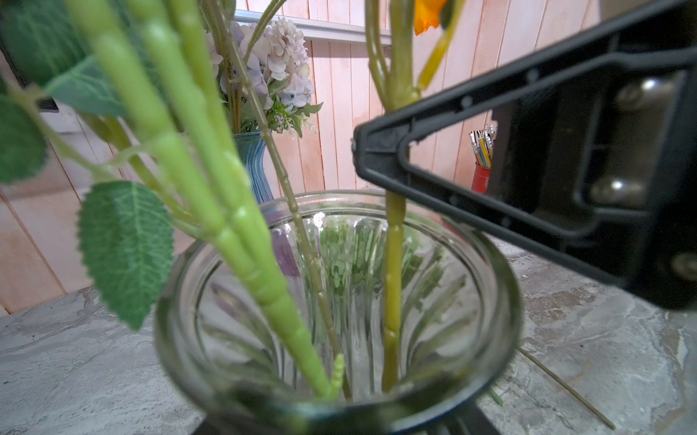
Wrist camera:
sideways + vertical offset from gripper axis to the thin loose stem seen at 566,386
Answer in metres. Right: 0.221 metres, down: 0.156 metres.
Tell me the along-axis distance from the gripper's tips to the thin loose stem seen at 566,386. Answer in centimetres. 8.3 centimetres.
